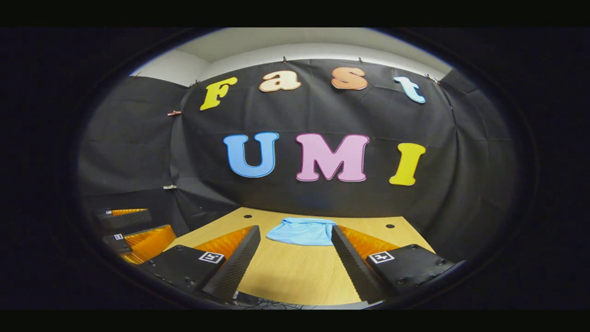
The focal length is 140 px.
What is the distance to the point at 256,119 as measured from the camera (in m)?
0.63

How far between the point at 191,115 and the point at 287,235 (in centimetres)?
95.5

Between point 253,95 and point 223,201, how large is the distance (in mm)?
768

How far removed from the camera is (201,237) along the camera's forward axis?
18.37 inches

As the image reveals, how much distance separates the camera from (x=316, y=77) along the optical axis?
50.2 cm

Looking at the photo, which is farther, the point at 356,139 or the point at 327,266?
the point at 356,139

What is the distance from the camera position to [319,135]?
23.96 inches

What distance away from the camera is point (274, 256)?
16.61 inches

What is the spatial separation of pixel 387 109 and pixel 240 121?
2.602 feet

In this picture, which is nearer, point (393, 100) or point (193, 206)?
point (393, 100)

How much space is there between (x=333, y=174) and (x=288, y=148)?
0.860ft

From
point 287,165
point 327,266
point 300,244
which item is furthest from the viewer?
point 287,165

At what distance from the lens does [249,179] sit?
2.527ft

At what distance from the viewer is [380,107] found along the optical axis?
1.605 ft

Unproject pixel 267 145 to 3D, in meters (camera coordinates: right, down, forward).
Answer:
(-0.138, -0.178, 0.671)

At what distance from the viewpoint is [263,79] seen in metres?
0.54

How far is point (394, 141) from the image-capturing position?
0.54 meters

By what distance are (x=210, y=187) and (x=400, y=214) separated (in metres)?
1.26

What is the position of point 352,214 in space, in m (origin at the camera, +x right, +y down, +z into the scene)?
(0.340, 0.251, 0.746)

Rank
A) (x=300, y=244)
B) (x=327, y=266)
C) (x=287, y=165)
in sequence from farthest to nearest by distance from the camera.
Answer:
(x=287, y=165)
(x=300, y=244)
(x=327, y=266)

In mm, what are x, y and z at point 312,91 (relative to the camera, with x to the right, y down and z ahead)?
(82, -458, 531)

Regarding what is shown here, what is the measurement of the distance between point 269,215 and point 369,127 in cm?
77.6
